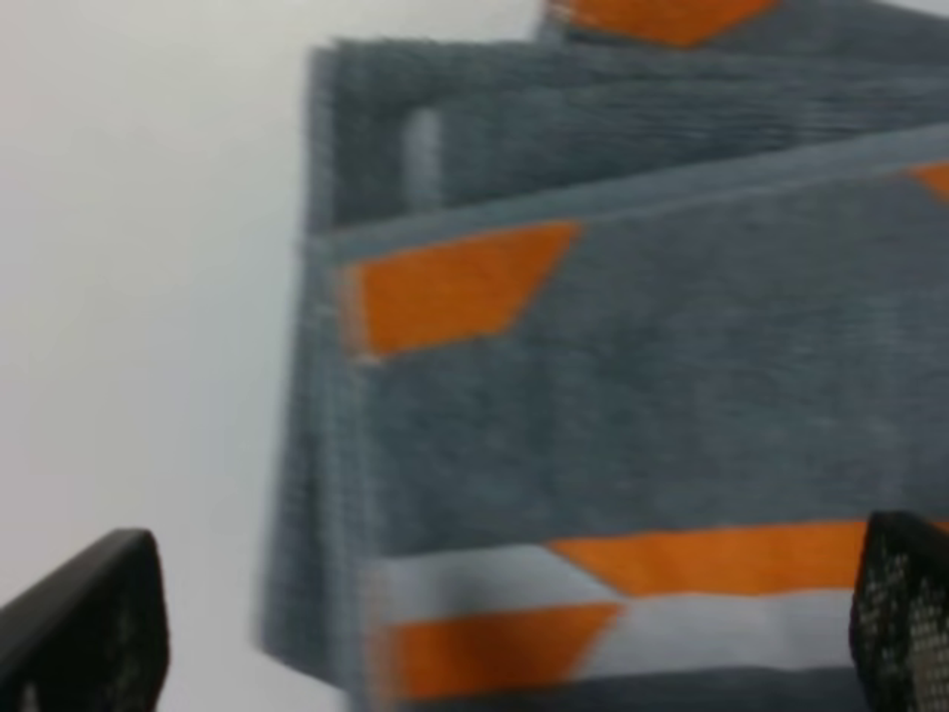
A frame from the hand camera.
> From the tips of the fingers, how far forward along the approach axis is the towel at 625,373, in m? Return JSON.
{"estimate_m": 0.085}
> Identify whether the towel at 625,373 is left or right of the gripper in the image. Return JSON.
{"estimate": "right"}
